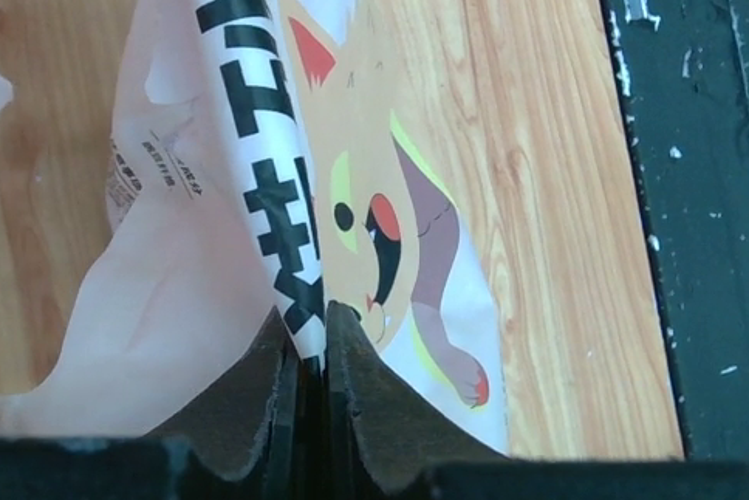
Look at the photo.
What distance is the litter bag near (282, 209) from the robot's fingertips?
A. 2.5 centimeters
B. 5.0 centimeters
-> B.
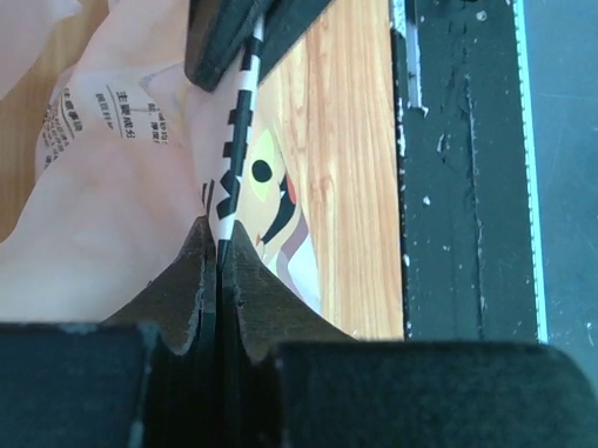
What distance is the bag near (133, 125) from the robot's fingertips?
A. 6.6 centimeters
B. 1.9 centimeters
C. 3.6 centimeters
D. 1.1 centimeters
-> A.
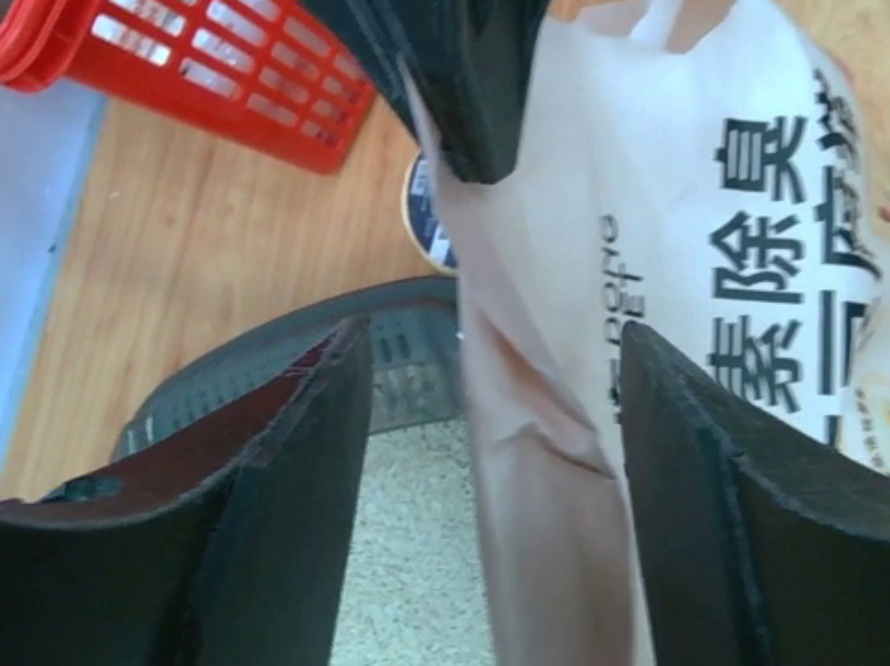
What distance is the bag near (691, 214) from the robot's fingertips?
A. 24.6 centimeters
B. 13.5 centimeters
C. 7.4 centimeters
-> C.
